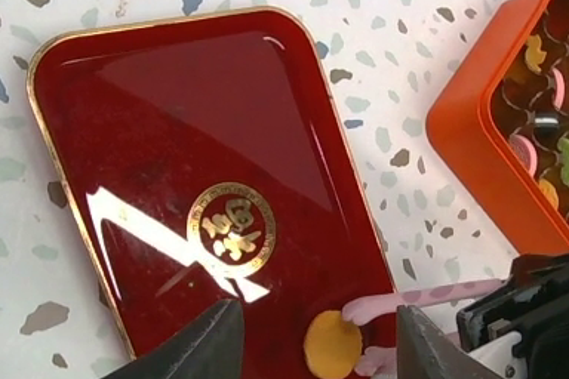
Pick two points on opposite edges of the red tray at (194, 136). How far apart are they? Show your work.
True span ≈ 16.3 cm
Opposite edges: (97, 273), (354, 172)
Span in the image = sqrt((354 - 97)^2 + (273 - 172)^2) = 276 px
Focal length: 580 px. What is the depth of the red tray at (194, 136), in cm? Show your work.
Distance from the camera = focal length * true span / span in the image = 580 * 16.3 / 276 = 34.3 cm
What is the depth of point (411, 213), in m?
0.420
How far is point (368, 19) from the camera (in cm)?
41.4
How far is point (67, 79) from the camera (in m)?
0.292
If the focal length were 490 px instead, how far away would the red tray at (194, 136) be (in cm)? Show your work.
Distance from the camera = focal length * true span / span in the image = 490 * 16.3 / 276 = 28.9 cm
